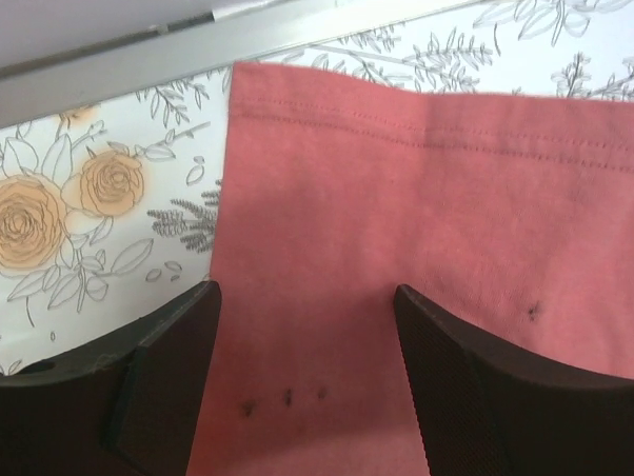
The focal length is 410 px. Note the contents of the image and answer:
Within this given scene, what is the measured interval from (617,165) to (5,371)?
0.247m

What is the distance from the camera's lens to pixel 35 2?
15.1 centimetres

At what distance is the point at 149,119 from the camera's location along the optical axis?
0.161m

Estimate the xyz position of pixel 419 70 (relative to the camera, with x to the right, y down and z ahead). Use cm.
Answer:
(3.9, -6.4, 15.8)

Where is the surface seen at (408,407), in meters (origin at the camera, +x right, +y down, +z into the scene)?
(0.033, 0.062, 0.150)

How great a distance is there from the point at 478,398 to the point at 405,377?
0.078 meters

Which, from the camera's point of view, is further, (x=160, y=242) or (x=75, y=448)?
(x=160, y=242)

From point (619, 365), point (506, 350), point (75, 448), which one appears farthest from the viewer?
point (619, 365)

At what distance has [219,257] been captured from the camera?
157 millimetres

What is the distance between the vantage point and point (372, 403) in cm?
15.1

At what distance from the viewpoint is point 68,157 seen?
6.39 inches

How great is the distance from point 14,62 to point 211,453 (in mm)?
184

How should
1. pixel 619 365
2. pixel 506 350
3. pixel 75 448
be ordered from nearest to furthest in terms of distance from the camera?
pixel 75 448, pixel 506 350, pixel 619 365

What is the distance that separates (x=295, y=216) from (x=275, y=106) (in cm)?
4.3

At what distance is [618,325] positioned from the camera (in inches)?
5.85

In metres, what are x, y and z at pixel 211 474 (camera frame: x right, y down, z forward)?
(-0.040, 0.089, 0.152)

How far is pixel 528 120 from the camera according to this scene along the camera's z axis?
0.154 meters

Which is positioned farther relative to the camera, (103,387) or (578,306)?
(578,306)

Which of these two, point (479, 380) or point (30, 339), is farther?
point (30, 339)

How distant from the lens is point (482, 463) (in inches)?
2.93

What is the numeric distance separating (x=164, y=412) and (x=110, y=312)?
0.078 m

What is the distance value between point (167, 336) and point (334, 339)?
7.1cm

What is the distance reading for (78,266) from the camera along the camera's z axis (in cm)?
16.0
